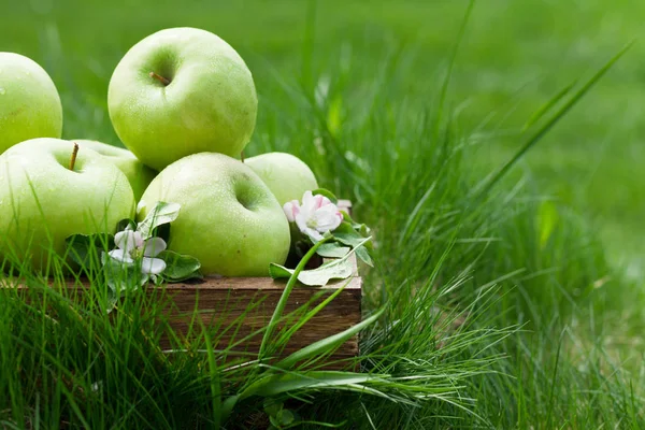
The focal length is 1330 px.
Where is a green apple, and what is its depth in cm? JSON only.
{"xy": [221, 215], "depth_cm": 67.5}
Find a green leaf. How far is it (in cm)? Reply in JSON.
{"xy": [326, 343], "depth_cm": 61.7}
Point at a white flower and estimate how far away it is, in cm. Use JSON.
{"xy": [314, 215], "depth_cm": 73.3}
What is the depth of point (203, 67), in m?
0.717
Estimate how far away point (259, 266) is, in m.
0.685
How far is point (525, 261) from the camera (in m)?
0.967
